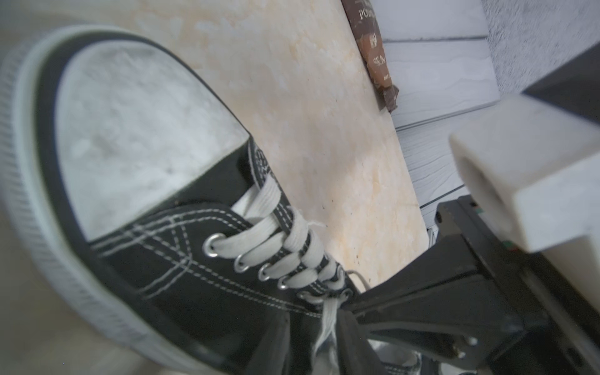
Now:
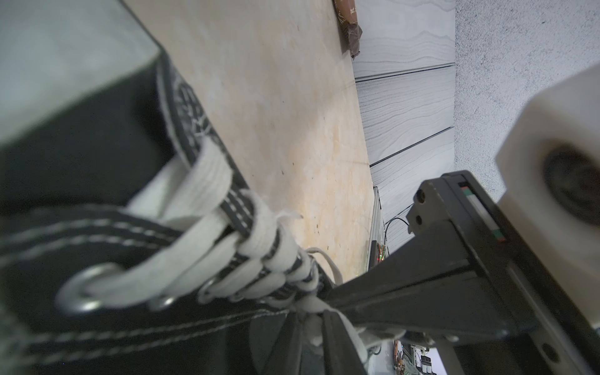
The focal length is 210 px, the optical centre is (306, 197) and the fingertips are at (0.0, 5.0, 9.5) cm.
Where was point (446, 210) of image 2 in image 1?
[457, 225]
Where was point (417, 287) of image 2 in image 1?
[430, 290]
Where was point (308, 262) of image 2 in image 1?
[333, 262]
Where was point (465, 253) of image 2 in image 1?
[473, 260]
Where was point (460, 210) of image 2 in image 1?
[471, 225]
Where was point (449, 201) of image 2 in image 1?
[460, 218]
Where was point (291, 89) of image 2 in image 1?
[330, 144]
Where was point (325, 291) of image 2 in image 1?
[353, 296]
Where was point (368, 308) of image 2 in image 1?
[388, 309]
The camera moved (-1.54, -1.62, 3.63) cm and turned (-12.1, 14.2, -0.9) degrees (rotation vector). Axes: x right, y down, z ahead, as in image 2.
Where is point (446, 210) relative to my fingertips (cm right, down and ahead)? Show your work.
Match in image 1: (457, 225)
Lens distortion: small
Without the rotation = (457, 225) rotated by (12.1, -14.2, 0.9) degrees = (388, 181)
Disparity in x = 388 − 446 = -58 px
Pixels from centre = 388 − 306 = 82 px
Depth = (focal length × move right − pixels from centre × move ahead) ÷ disparity = (210 × (-1.54) − 82 × 3.63) ÷ (-58) = (-323.4 − 297.66) ÷ (-58) = -621.06 ÷ (-58) = 10.7 cm
Right of the camera = (x − centre x) × depth ÷ focal length = (446 − 306) × 10.7 ÷ 210 = 7.1 cm
Down from the camera = (y − centre y) × depth ÷ focal length = (210 − 197) × 10.7 ÷ 210 = 0.7 cm
Offset = (right, down, depth) − fingertips = (7.1, 0.7, 10.7) − (0.0, 5.0, 9.5) = (7.1, -4.3, 1.2) cm
Between the fingers? no
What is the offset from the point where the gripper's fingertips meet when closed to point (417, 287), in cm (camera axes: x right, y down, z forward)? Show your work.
Match in image 1: (430, 290)
Lens distortion: small
Without the rotation = (430, 290) rotated by (12.1, -14.2, 0.9) degrees = (361, 236)
Disparity in x = 361 − 417 = -56 px
Pixels from centre = 361 − 306 = 55 px
Depth = (focal length × move right − pixels from centre × move ahead) ÷ disparity = (210 × (-1.54) − 55 × 3.63) ÷ (-56) = (-323.4 − 199.65) ÷ (-56) = -523.05 ÷ (-56) = 9.3 cm
Right of the camera ≈ 4.9 cm
Down from the camera ≈ 3.7 cm
Offset = (right, down, depth) − fingertips = (4.9, 3.7, 9.3) − (0.0, 5.0, 9.5) = (4.9, -1.3, -0.2) cm
Between the fingers? maybe
